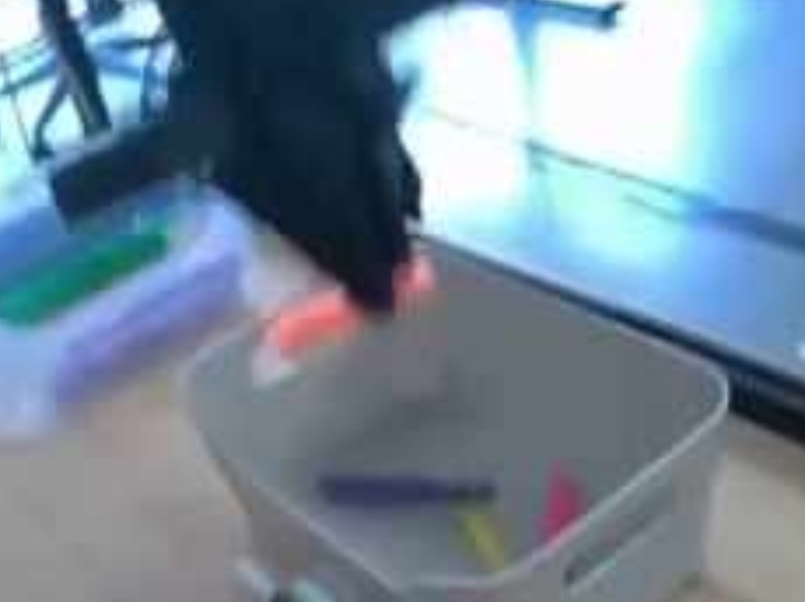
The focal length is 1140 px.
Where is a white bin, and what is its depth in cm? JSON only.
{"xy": [495, 386], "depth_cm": 53.2}
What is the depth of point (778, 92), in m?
2.71
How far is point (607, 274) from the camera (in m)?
2.29
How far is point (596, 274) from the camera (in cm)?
230.0
